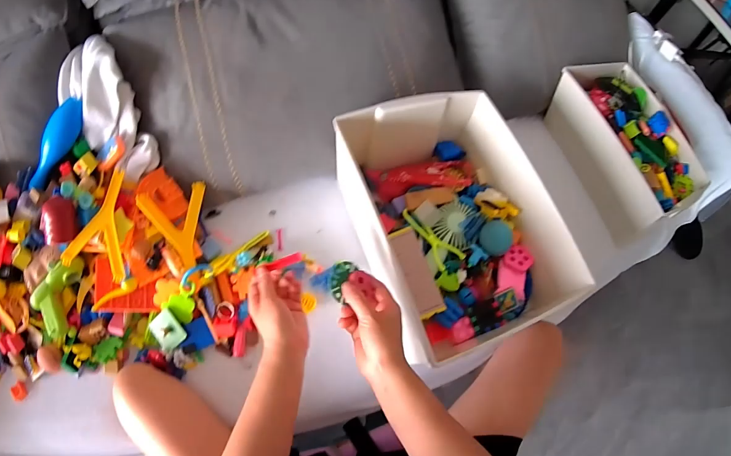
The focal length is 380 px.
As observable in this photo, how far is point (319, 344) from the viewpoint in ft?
1.92

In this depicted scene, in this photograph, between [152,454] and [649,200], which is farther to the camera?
[649,200]

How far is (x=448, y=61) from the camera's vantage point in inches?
30.38

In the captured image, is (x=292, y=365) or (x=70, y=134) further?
(x=70, y=134)

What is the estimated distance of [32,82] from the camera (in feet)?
1.55

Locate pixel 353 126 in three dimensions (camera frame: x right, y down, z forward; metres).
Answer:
(-0.019, -0.172, 0.627)

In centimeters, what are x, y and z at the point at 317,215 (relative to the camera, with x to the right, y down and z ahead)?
(-9.2, -2.4, 72.0)

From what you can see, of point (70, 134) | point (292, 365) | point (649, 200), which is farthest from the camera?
point (649, 200)

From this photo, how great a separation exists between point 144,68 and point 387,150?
0.49 meters

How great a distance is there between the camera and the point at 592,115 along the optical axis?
690 millimetres

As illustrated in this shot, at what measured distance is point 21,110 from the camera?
47.4 cm

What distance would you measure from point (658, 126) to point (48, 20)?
1.38m

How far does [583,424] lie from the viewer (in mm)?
972

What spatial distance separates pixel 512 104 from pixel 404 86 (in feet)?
1.12

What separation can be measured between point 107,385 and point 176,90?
0.55 m

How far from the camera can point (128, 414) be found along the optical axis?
449 millimetres

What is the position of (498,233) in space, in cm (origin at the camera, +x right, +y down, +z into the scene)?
(23.4, 1.1, 63.6)

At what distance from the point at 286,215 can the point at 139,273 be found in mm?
295

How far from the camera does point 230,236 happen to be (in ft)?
2.20

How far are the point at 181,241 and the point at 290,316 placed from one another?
0.913 ft

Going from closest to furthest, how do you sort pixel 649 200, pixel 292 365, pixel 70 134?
pixel 292 365 < pixel 70 134 < pixel 649 200

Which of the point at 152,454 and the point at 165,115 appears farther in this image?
the point at 165,115

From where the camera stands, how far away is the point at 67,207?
48.8 centimetres
